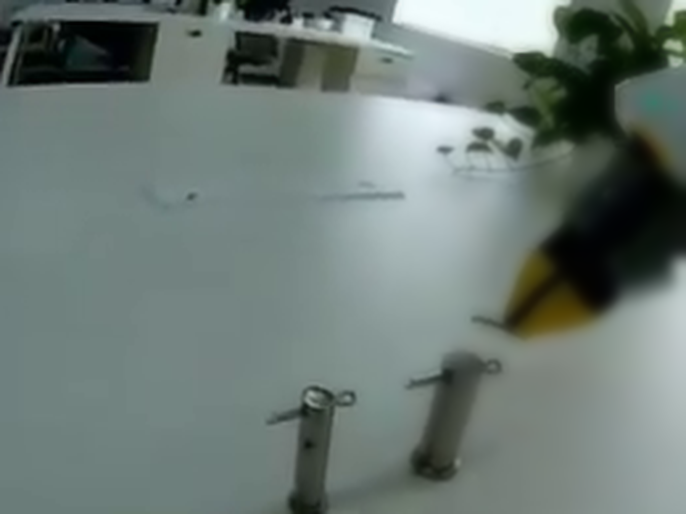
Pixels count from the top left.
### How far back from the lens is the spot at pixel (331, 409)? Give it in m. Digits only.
0.209

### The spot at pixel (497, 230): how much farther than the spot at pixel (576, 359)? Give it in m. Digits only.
0.227

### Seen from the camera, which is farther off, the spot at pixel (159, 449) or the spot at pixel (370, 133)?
spot at pixel (370, 133)

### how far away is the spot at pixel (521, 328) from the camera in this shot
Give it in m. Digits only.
0.304

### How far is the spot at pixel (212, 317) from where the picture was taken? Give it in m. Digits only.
0.361

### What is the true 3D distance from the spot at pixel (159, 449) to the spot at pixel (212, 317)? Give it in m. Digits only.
0.121

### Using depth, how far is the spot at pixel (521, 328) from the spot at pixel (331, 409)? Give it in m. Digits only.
0.144

